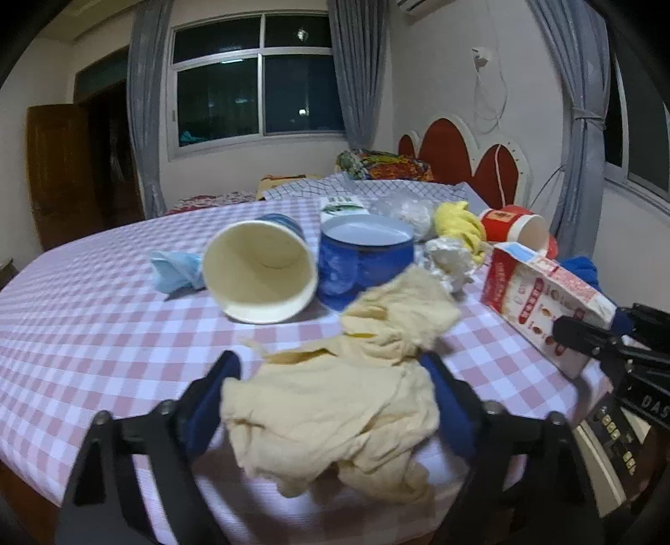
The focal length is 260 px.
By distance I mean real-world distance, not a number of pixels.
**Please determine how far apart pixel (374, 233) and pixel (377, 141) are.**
244.4cm

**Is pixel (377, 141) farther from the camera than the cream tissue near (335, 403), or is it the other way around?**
pixel (377, 141)

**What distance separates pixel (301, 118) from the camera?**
200.6cm

